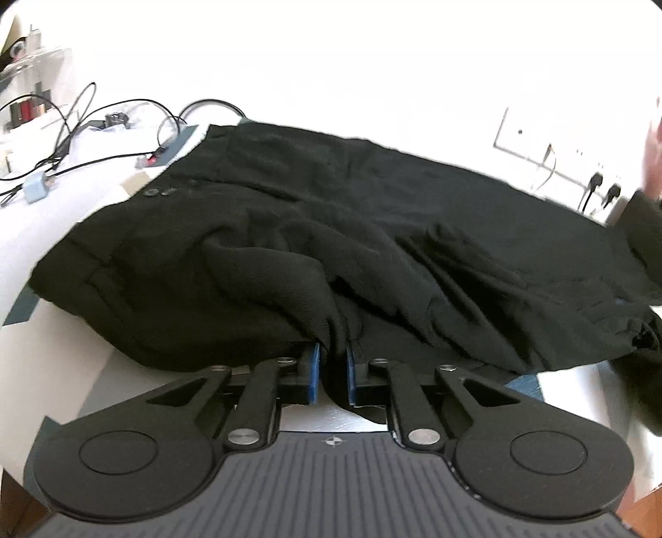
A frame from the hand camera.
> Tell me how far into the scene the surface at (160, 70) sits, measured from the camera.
41.4 cm.
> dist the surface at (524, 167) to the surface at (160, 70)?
74.7 cm.
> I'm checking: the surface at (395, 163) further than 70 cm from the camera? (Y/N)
N.
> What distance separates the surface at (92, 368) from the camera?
15.9 cm.
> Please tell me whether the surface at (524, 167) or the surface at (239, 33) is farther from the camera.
The surface at (524, 167).
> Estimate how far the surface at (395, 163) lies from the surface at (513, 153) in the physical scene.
29.1 cm.
